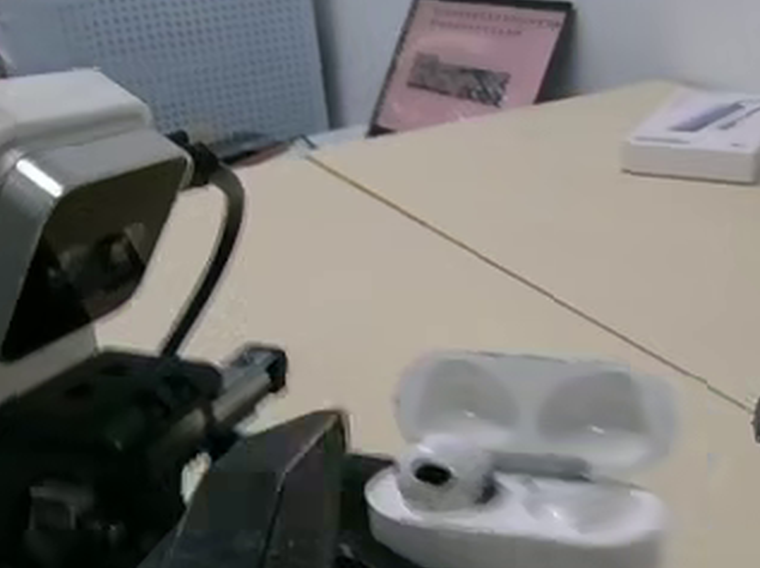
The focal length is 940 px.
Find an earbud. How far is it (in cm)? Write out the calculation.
Location: (447, 470)
Edges: (399, 474), (492, 474)
Span in the image = 492 - 399 = 93 px
Real span ≈ 1.5 cm
Depth = focal length × real span / span in the image = 940 × 1.5 / 93 = 15.2 cm
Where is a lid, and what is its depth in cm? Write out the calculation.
Location: (607, 415)
Edges: (402, 382), (678, 430)
Span in the image = √((678 - 402)² + (430 - 382)²) = 280 px
Real span ≈ 4.2 cm
Depth = focal length × real span / span in the image = 940 × 4.2 / 280 = 14.1 cm
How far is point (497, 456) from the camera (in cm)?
14.4
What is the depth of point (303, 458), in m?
0.087
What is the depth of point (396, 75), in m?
1.342
